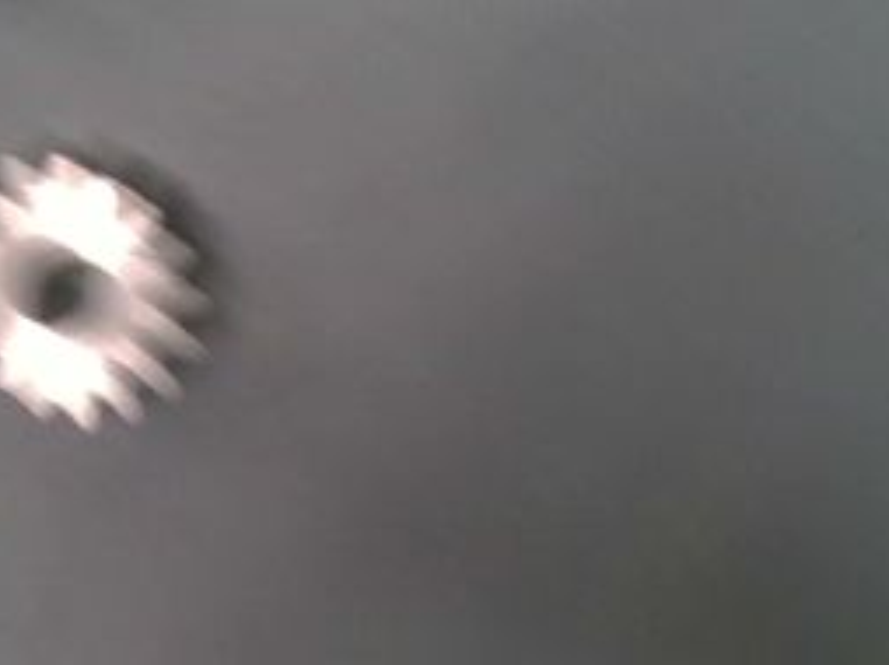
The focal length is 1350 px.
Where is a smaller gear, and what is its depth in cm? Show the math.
Location: (75, 302)
Endpoints: (9, 390), (129, 185)
Size in pixels = √((129 − 9)² + (390 − 185)²) = 238 px
Actual size ≈ 4.0 cm
Distance = focal length × actual size ÷ size in pixels = 1350 × 4.0 ÷ 238 = 22.7 cm
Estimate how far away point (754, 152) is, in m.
0.21
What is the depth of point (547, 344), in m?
0.23
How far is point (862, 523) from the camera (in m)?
0.23
